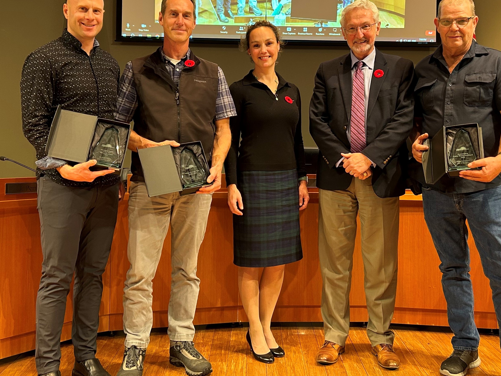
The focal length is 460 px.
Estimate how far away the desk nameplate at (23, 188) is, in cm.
229.1
